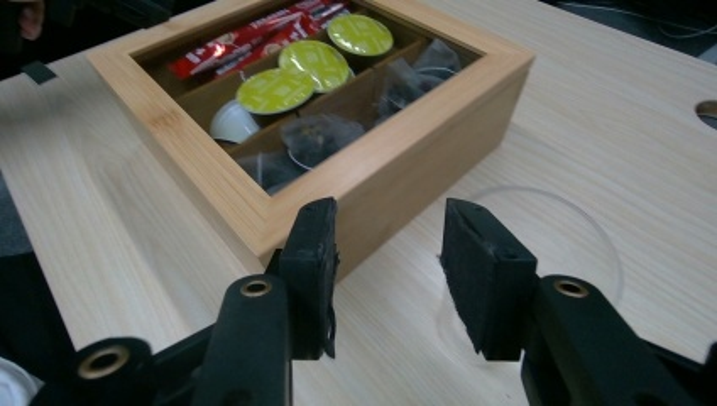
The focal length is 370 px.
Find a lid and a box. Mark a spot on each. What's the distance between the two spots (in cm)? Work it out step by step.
Lid: pixel (359, 34), depth ≈ 29.4 cm
Box: pixel (389, 173), depth ≈ 20.5 cm
Offset in the image plane ≈ 12.0 cm
Depth offset = 29.4 - 20.5 = 8.9 cm
Total distance = √(offset in the image plane² + depth offset²) = √(12.0² + 8.9²) = 14.9 cm
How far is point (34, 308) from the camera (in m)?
0.299
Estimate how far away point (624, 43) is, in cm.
41.7
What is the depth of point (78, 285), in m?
0.251
